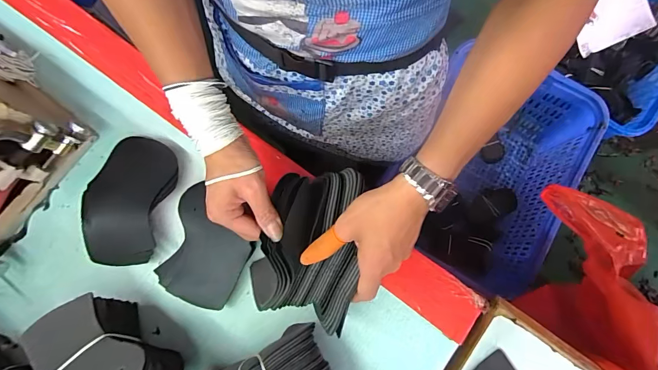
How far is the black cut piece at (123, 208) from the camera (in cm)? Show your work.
Edges: (147, 137), (104, 265)
True span ≈ 17.1 cm
Span in the image = √((147 − 104)² + (265 − 137)²) = 135 px
Focal length ≈ 360 px
Distance from the camera = focal length × true span ÷ span in the image = 360 × 17.1 ÷ 135 = 45.6 cm
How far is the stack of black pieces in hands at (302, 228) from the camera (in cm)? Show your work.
Edges: (361, 175), (319, 321)
True span ≈ 16.7 cm
Span in the image = √((361 − 319)² + (321 − 175)²) = 152 px
Distance from the camera = focal length × true span ÷ span in the image = 360 × 16.7 ÷ 152 = 39.6 cm
